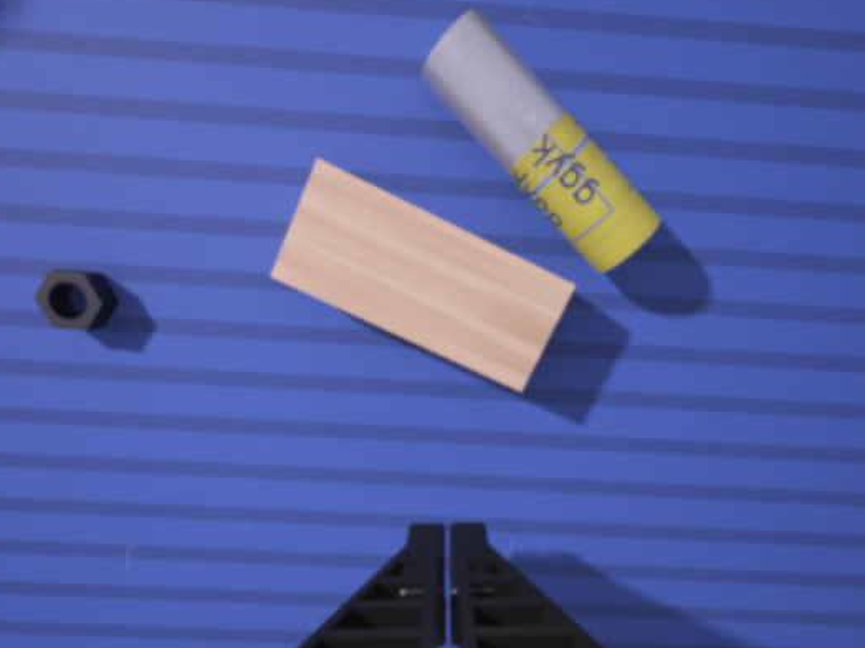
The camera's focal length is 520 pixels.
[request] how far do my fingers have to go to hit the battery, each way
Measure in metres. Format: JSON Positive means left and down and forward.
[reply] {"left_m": -0.023, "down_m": -0.106, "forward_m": 0.003}
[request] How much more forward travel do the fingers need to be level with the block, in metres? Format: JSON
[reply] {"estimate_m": 0.007}
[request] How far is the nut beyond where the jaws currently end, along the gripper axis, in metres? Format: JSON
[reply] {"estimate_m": 0.020}
